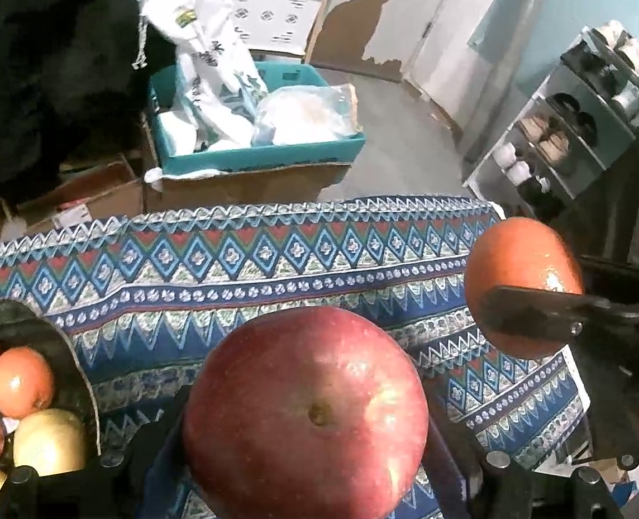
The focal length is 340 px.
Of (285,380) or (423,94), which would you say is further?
(423,94)

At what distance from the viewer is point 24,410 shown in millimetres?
170

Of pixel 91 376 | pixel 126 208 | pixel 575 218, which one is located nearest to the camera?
pixel 91 376

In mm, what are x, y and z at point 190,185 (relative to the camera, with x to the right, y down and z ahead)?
(-191, -115, 481)

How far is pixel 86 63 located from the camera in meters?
0.389

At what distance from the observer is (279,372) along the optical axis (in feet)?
0.243

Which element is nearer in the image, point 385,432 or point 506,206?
point 385,432

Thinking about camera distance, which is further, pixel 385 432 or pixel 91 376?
pixel 91 376

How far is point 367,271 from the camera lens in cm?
41.0

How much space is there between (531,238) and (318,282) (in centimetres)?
27.0

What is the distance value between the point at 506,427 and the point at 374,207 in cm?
33.0

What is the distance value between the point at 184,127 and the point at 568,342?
57.2 centimetres

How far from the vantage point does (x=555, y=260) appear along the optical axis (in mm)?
118

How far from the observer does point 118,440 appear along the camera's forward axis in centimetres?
21.4

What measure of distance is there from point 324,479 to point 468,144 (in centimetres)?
168.4

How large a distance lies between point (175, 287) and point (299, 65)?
59.4 centimetres

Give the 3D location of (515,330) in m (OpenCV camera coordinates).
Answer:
(0.074, 0.024, 0.111)

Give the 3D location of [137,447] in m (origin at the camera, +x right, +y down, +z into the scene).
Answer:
(-0.046, 0.046, 0.068)

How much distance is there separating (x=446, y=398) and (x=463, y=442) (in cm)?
31.3

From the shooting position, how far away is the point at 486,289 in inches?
5.04

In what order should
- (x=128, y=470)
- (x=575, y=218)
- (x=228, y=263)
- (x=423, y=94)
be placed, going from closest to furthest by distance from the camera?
1. (x=128, y=470)
2. (x=228, y=263)
3. (x=575, y=218)
4. (x=423, y=94)

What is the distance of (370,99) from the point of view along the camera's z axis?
59.79 inches

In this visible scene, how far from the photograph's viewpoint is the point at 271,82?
2.180 feet
